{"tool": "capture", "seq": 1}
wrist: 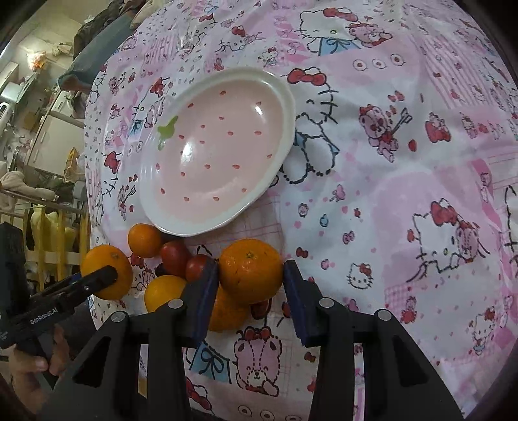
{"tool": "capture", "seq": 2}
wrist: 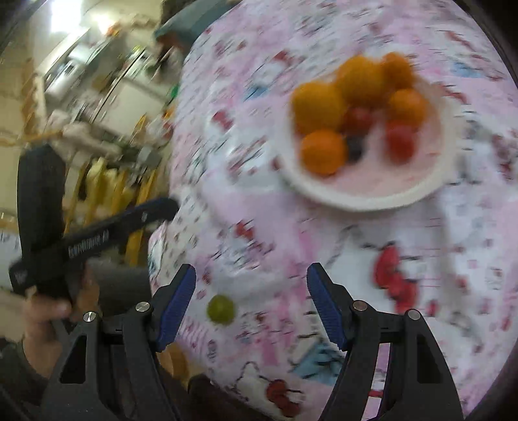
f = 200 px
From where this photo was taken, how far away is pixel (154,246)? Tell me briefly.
The distance between the lens and pixel (154,246) is 357 mm.

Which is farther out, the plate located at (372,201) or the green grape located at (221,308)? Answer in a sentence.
Of the two, the plate located at (372,201) and the green grape located at (221,308), the farther is the green grape.

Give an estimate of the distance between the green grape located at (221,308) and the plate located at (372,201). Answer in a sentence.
The estimated distance from the plate located at (372,201) to the green grape located at (221,308) is 171 mm.

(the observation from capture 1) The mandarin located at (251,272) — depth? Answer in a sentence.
The photo places the mandarin located at (251,272) at a depth of 109 mm.

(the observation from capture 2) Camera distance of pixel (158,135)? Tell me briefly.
Looking through the camera, pixel (158,135) is about 1710 mm away.

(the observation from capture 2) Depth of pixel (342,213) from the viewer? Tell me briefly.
The range from the camera to pixel (342,213) is 168 mm.

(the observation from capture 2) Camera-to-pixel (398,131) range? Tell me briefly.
Pixel (398,131) lies at roughly 127 mm from the camera.

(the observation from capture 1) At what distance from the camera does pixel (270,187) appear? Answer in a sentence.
From where the picture was taken, pixel (270,187) is about 163 mm away.

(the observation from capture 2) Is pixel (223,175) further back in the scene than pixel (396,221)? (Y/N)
Y.

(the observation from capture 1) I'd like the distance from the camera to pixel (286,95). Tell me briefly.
The z-distance from the camera to pixel (286,95) is 153 mm.

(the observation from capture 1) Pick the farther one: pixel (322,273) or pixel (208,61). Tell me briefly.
For pixel (322,273) versus pixel (208,61), the deeper object is pixel (208,61).

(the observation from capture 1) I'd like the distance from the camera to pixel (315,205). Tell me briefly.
Along the camera's viewing axis, pixel (315,205) is 138 mm out.

